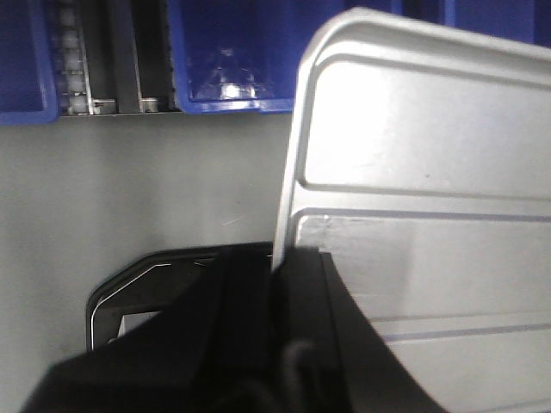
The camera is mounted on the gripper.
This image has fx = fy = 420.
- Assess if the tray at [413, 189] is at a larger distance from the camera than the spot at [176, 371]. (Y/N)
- Y
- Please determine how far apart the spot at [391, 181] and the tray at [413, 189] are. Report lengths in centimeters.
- 1.0 cm
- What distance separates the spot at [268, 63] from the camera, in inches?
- 31.6 in
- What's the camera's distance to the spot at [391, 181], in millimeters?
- 143 mm
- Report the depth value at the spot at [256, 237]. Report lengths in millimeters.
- 1115 mm
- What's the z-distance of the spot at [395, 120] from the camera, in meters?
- 0.139 m
